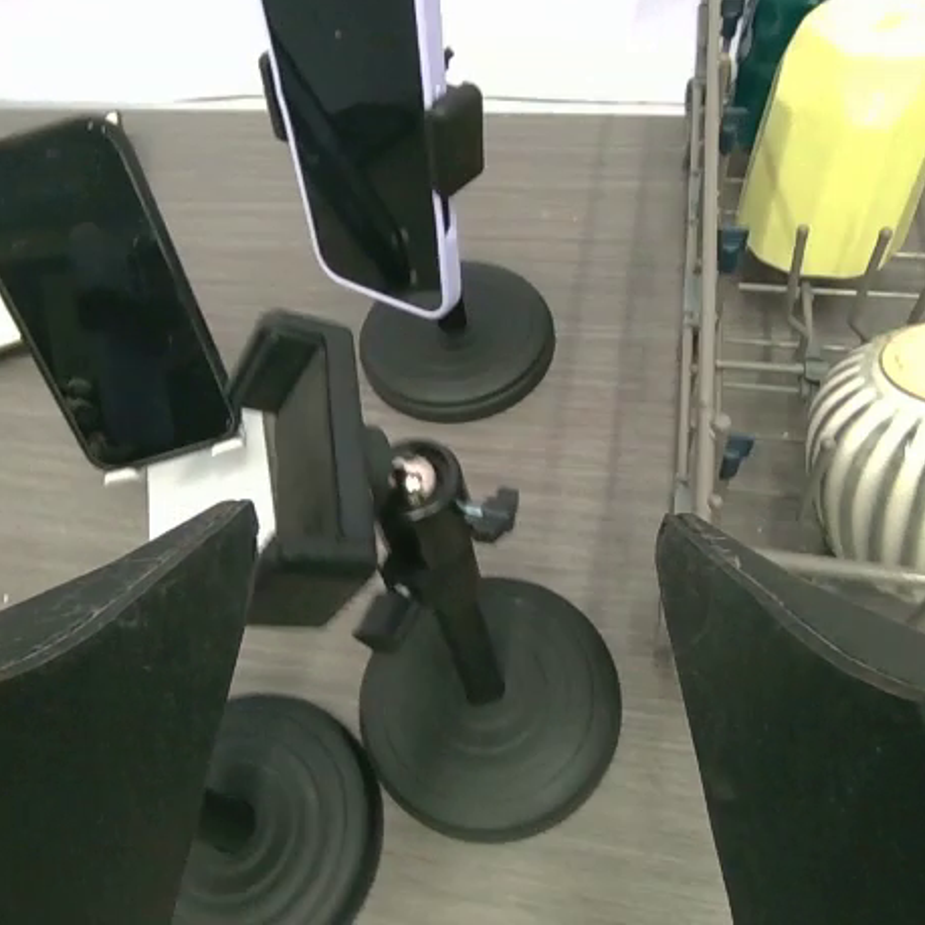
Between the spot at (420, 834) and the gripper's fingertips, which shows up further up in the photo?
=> the gripper's fingertips
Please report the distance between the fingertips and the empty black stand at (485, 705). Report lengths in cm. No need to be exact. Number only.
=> 20
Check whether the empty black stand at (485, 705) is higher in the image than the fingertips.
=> no
